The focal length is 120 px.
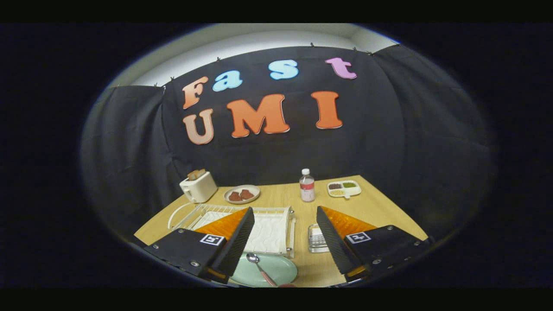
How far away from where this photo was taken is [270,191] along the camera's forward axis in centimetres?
67.9

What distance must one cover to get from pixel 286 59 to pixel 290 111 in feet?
1.100

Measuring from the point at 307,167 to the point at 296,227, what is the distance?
0.401 meters

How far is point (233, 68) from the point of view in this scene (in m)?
0.592

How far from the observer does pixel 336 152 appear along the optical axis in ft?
2.248

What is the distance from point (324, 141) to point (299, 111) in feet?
0.745

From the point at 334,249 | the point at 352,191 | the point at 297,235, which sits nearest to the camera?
the point at 334,249

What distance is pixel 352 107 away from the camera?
59.8 cm

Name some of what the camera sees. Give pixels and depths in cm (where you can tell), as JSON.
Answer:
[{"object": "water bottle", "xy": [307, 185]}, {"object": "wooden table", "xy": [371, 207], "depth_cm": 37.8}, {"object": "divided white dish", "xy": [344, 188], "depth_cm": 55.1}, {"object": "cream toaster", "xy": [198, 186], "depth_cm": 53.8}, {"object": "white wire dish rack", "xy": [268, 226]}, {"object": "pale green plate", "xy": [270, 271]}]

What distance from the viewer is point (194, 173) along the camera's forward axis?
1.848 ft

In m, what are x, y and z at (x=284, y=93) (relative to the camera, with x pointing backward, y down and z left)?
(-0.618, -0.336, -0.050)

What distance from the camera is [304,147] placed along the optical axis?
696 millimetres

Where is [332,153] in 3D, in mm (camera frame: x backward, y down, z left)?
(-689, 1, -351)

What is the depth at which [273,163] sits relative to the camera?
734 millimetres

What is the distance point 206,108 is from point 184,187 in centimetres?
51.8

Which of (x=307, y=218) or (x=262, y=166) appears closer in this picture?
(x=307, y=218)

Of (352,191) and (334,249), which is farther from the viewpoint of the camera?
(352,191)

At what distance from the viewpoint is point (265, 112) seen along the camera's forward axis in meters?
0.657
